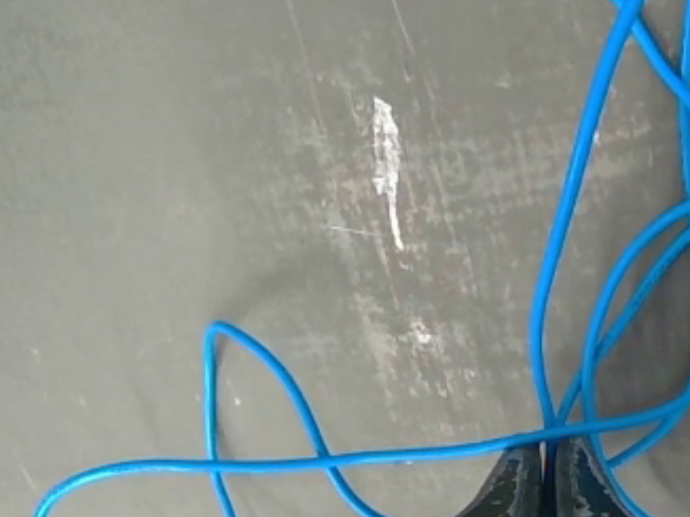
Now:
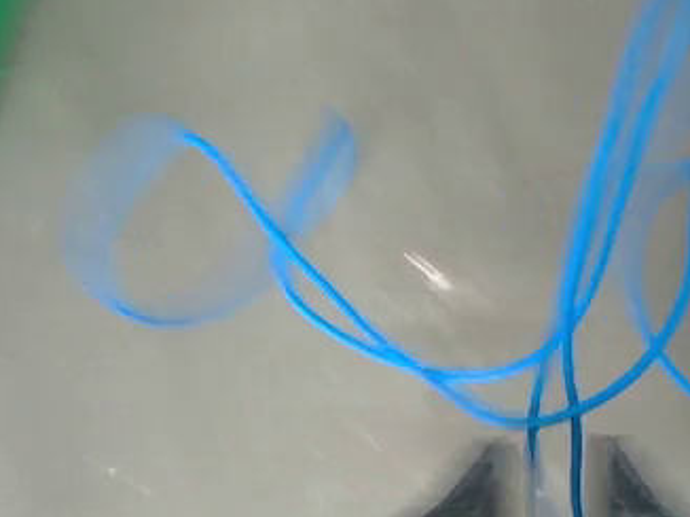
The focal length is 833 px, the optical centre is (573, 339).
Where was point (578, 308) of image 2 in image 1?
out of view
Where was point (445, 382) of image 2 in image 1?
out of view
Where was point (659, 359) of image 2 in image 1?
out of view
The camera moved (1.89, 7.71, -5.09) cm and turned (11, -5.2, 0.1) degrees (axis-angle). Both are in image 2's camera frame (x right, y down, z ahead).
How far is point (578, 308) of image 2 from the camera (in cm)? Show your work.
Same point in image 1: out of view, so can't triangulate
Depth ≈ 20.6 cm
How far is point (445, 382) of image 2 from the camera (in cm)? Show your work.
Same point in image 1: out of view, so can't triangulate
Depth ≈ 22.6 cm
